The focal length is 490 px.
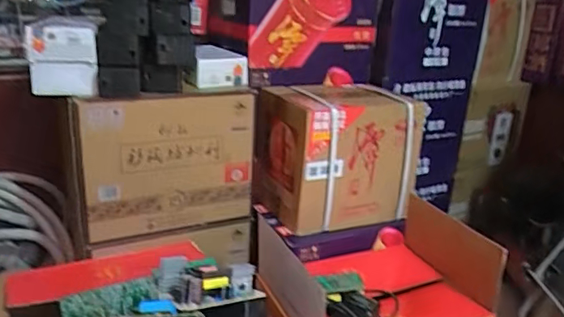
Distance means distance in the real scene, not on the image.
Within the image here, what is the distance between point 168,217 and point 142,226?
66 millimetres

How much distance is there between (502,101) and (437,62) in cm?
34.1

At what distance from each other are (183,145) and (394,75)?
2.054 feet

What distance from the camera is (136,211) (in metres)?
1.035

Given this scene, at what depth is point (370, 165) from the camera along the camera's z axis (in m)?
1.099

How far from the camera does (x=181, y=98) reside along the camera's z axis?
3.318 ft

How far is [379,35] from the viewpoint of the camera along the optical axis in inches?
50.60

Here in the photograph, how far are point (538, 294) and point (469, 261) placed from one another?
35.5 cm

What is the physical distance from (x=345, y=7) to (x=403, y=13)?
0.601 feet

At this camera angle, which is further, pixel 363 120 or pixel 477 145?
pixel 477 145

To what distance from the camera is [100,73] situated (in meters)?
0.916

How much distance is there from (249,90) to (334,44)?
10.70 inches

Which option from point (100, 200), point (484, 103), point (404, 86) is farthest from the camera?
point (484, 103)

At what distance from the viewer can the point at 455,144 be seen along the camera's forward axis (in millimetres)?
1430

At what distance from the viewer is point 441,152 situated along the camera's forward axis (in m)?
1.432

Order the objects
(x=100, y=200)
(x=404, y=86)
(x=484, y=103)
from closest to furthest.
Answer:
(x=100, y=200) < (x=404, y=86) < (x=484, y=103)

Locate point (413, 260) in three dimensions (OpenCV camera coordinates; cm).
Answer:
(29.4, 22.9, 110.1)

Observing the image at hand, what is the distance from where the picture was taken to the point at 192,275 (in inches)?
29.98

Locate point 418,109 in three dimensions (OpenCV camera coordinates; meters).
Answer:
(0.309, -0.111, 1.117)

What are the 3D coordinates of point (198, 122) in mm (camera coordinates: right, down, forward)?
(-176, -76, 1043)

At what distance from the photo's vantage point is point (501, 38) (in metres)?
1.555

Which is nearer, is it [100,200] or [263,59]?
[100,200]

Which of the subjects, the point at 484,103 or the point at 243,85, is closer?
the point at 243,85
